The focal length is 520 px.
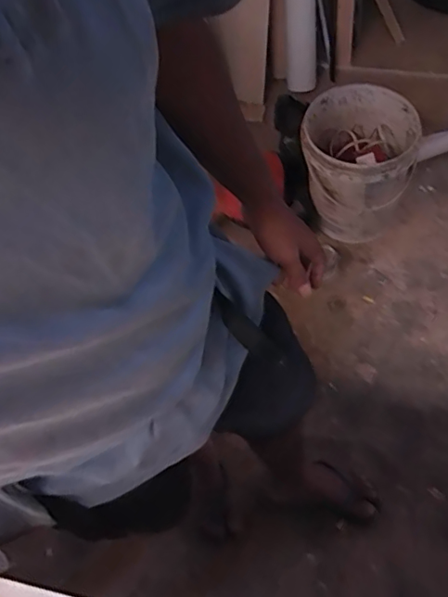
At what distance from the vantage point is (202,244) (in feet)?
1.49

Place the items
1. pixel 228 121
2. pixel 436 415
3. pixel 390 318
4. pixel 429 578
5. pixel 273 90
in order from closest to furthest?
pixel 228 121 → pixel 429 578 → pixel 436 415 → pixel 390 318 → pixel 273 90

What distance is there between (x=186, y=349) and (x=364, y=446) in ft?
3.16

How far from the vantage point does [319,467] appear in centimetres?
123.0

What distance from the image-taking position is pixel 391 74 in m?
1.76

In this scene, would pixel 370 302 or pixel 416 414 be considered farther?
pixel 370 302

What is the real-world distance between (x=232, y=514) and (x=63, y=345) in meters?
1.04

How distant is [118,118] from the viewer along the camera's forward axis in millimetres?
237

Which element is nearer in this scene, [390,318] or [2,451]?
[2,451]

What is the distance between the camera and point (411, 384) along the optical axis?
1.30 metres

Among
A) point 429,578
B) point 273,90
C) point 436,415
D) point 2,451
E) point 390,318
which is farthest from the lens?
point 273,90

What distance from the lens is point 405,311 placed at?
1.38 meters

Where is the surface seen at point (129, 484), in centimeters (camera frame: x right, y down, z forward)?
(-9.0, 18.3, 55.6)

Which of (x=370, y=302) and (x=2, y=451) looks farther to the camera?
(x=370, y=302)

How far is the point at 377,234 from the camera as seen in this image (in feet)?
4.75

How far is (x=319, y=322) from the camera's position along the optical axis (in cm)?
142.0

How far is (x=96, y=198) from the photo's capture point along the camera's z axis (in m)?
0.25

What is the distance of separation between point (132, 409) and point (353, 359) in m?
1.06

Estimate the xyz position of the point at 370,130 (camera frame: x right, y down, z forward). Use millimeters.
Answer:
(430, -495, 1428)

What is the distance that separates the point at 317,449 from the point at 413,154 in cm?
76.0

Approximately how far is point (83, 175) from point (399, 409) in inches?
47.30

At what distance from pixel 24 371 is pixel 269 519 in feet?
3.49

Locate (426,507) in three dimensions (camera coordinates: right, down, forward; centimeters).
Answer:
(46.2, 47.1, 116.2)
